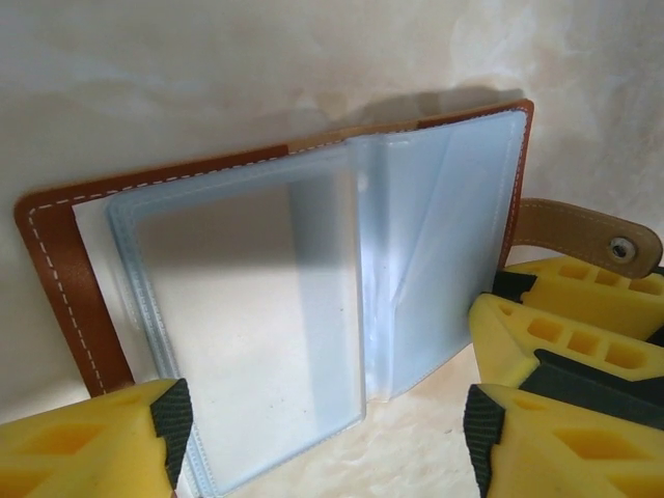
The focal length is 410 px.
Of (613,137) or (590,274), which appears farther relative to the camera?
(613,137)

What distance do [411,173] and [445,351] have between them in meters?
0.08

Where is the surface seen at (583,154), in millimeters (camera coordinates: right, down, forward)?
(120, -46, 188)

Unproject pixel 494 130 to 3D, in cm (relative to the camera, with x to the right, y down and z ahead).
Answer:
(5.5, -4.0, 13.3)

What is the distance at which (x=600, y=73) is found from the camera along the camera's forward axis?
17.2cm

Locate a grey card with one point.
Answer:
[260,333]

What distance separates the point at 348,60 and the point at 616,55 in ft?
0.47

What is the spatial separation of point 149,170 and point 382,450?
0.513ft

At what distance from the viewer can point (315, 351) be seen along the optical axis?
0.13 m

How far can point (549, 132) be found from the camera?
167 mm

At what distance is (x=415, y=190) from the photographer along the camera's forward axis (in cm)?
12.4

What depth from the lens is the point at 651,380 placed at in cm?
11.6

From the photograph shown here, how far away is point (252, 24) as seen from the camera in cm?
9.1

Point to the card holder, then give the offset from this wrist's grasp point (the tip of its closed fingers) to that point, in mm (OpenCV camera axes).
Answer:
[62,279], offset (-58, -28, -6)

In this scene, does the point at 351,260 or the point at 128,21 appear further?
the point at 351,260

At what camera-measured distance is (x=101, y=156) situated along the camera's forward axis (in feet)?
0.28

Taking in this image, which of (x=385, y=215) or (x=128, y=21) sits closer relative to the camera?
(x=128, y=21)

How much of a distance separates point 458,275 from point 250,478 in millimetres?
103

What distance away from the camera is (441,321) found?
0.16 meters
